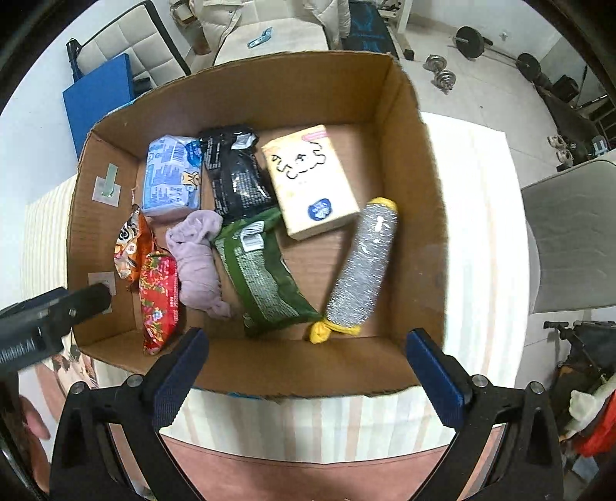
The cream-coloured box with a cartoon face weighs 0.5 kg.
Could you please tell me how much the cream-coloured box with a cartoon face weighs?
The cream-coloured box weighs 0.5 kg.
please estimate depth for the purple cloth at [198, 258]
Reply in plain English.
Estimated at 10 inches.
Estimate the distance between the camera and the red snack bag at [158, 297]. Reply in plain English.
The red snack bag at [158, 297] sits about 9 inches away.
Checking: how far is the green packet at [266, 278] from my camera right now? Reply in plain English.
Depth: 10 inches.
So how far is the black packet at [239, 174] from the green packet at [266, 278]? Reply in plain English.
Around 5 inches, point to point.
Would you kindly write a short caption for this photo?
An open cardboard box holding an assortment of packets and other small items sits on a striped cloth, with two gripper arms in front of it.
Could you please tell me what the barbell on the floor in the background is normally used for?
It is normally used for weight training and strength exercises.
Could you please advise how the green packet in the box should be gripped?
Please grip it gently, as squeezing hard could burst the packet or crush what's inside.
